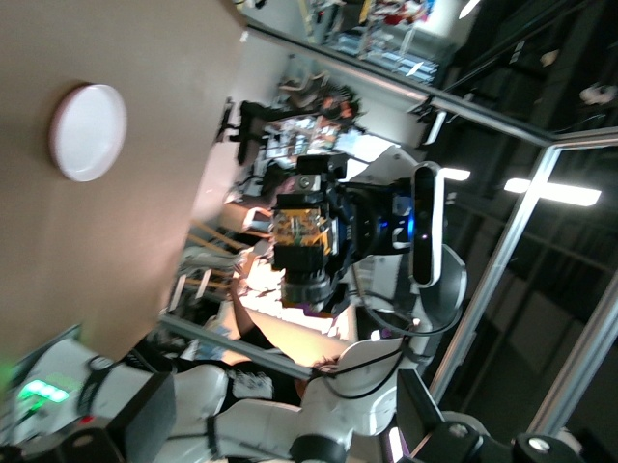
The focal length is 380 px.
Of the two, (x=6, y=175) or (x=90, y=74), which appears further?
(x=90, y=74)

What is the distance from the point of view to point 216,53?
1.192 metres

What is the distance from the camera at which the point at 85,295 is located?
920 mm

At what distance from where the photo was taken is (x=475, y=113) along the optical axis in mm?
1227

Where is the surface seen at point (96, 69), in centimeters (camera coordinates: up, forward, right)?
(30.5, 68.2, -39.7)

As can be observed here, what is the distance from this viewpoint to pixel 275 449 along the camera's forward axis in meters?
0.573

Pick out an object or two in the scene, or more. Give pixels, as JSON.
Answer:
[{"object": "orange switch", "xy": [300, 232]}]

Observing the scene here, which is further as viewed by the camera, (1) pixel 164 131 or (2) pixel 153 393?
(1) pixel 164 131

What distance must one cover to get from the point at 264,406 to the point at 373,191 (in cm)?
43.2

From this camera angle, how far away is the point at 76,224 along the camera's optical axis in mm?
787

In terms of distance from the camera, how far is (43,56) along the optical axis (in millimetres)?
566

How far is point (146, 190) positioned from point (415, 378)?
3.457ft

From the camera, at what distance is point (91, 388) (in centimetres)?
78.2

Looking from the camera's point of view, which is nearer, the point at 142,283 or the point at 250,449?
the point at 250,449

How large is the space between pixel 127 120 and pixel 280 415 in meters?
0.701

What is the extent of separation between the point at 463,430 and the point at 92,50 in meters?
0.801

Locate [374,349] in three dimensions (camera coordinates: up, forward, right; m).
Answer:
(-0.185, 0.607, 0.101)

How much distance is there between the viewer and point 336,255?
1.102ft
